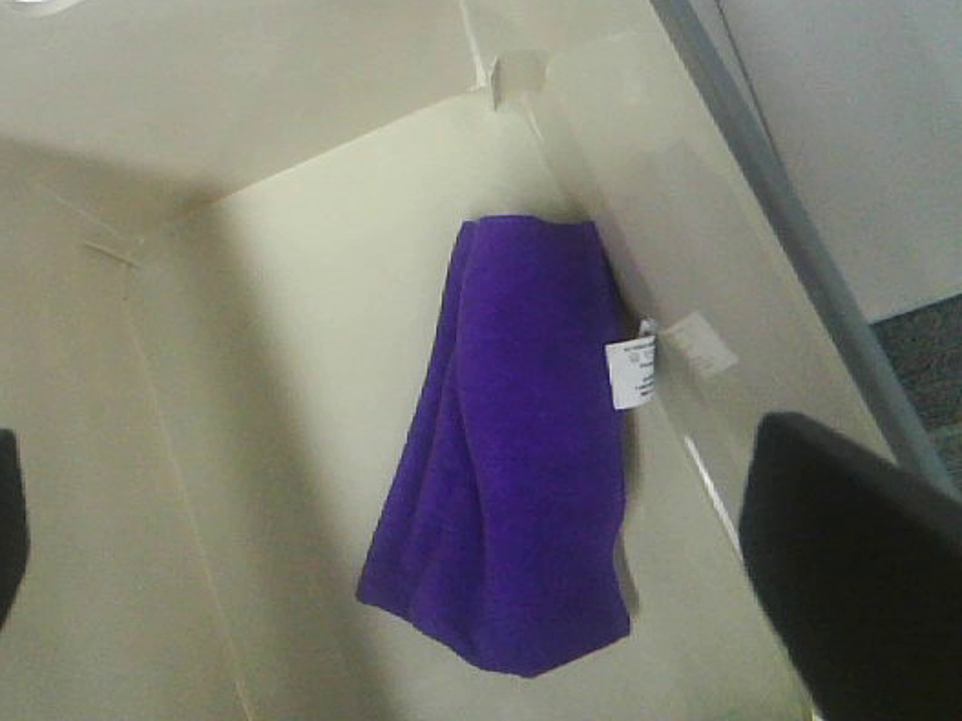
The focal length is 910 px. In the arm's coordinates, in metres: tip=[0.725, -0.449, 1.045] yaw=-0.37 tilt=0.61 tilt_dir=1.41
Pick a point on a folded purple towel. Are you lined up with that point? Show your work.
Folded purple towel: pixel (515, 438)
Spot straight below the gripper: (451, 475)
Offset right in the image: about 0.025 m
Offset up in the image: about 0.013 m
Image right, in the arm's axes = (cos(yaw), sin(yaw)) = (cos(-0.37), sin(-0.37)) = (0.932, -0.362)
Image up, in the arm's axes = (-sin(yaw), cos(yaw)) = (0.362, 0.932)
Move = offset right * image right + offset up * image up = 0.025 * (0.932, -0.362) + 0.013 * (0.362, 0.932) = (0.028, 0.003) m
Target = tip + move = (0.725, -0.449) + (0.028, 0.003) = (0.753, -0.446) m
Distance to move = sqrt(0.028^2 + 0.003^2) = 0.028 m
Lined up (within 0.02 m)? 0.028 >= 0.02, so no
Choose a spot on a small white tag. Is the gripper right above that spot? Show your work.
Small white tag: pixel (632, 371)
Spot straight below the gripper: (451, 475)
Offset right in the image: about 0.071 m
Offset up in the image: about 0.039 m
Image right, in the arm's axes = (cos(yaw), sin(yaw)) = (cos(-0.37), sin(-0.37)) = (0.932, -0.362)
Image up, in the arm's axes = (-sin(yaw), cos(yaw)) = (0.362, 0.932)
Move = offset right * image right + offset up * image up = 0.071 * (0.932, -0.362) + 0.039 * (0.362, 0.932) = (0.080, 0.011) m
Target = tip + move = (0.725, -0.449) + (0.080, 0.011) = (0.805, -0.438) m
Distance to move = sqrt(0.080^2 + 0.011^2) = 0.081 m
Lined up (within 0.02 m)? 0.081 >= 0.02, so no
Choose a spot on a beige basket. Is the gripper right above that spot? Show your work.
Beige basket: pixel (161, 119)
Spot straight below the gripper: (451, 475)
Offset right in the image: about -0.109 m
Offset up in the image: about 0.135 m
Image right, in the arm's axes = (cos(yaw), sin(yaw)) = (cos(-0.37), sin(-0.37)) = (0.932, -0.362)
Image up, in the arm's axes = (-sin(yaw), cos(yaw)) = (0.362, 0.932)
Move = offset right * image right + offset up * image up = -0.109 * (0.932, -0.362) + 0.135 * (0.362, 0.932) = (-0.053, 0.165) m
Target = tip + move = (0.725, -0.449) + (-0.053, 0.165) = (0.672, -0.284) m
Distance to move = sqrt((-0.053)^2 + 0.165^2) = 0.173 m
Lined up (within 0.02 m)? 0.173 >= 0.02, so no
